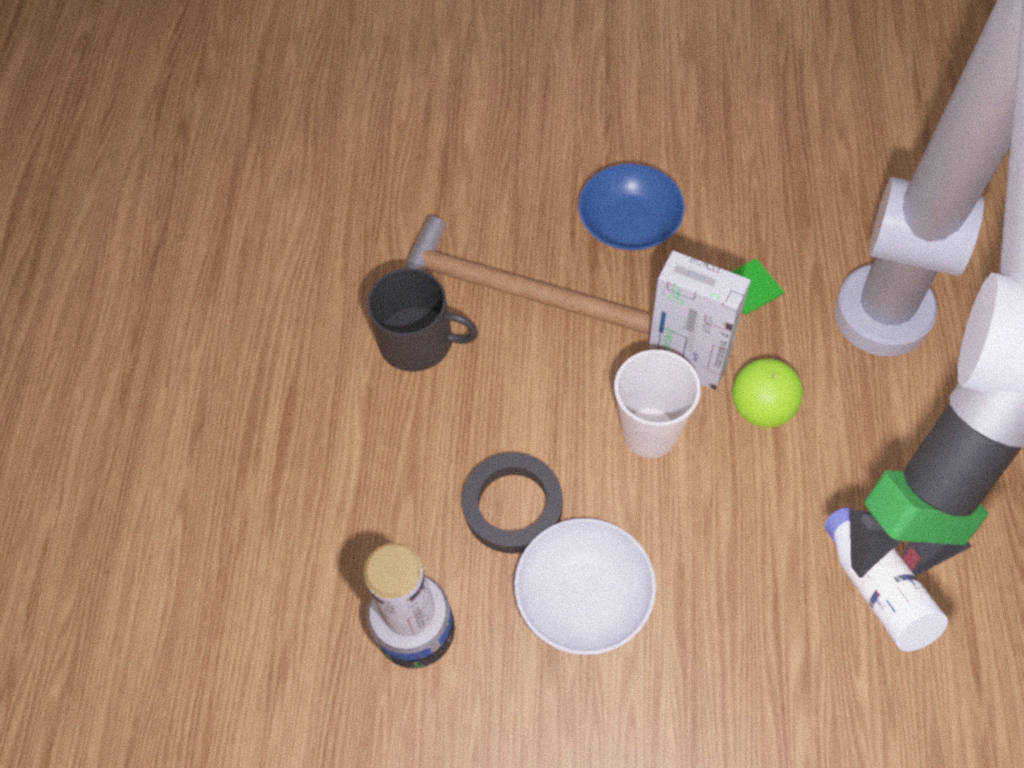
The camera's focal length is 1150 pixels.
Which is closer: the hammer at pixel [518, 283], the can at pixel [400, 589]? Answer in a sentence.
Comparing the hammer at pixel [518, 283] and the can at pixel [400, 589], the smaller distance from the camera belongs to the can.
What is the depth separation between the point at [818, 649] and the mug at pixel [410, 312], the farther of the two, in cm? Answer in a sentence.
The additional distance from the camera to the mug at pixel [410, 312], beyond the point at [818, 649], is 21 centimetres.
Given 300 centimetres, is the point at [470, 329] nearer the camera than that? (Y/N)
Y
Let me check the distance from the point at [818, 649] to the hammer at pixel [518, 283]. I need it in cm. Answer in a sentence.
Measured point to point, the point at [818, 649] and the hammer at pixel [518, 283] are 54 centimetres apart.
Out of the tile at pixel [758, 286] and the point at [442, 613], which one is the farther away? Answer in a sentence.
Of the tile at pixel [758, 286] and the point at [442, 613], the more distant from the viewpoint is the tile at pixel [758, 286].
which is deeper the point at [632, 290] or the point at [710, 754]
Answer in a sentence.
For the point at [632, 290] versus the point at [710, 754], the deeper object is the point at [632, 290].
